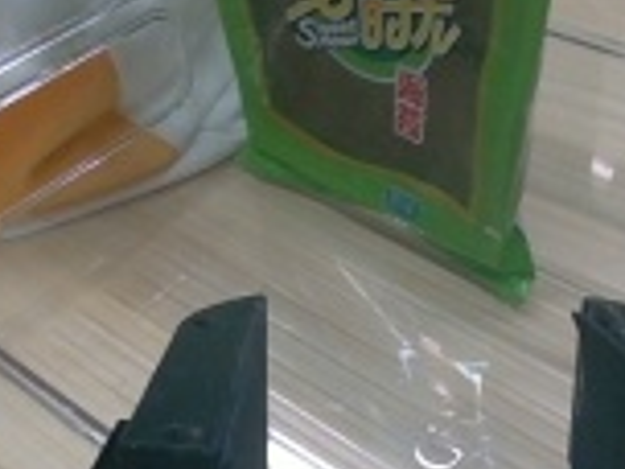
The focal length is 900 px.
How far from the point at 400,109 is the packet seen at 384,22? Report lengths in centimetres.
Around 2.5 cm

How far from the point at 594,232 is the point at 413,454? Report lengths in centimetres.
Around 10.3 cm

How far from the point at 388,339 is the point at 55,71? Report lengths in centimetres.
Around 12.0 cm

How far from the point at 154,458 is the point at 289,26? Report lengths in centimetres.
Around 19.7 cm

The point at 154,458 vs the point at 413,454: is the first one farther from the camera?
No

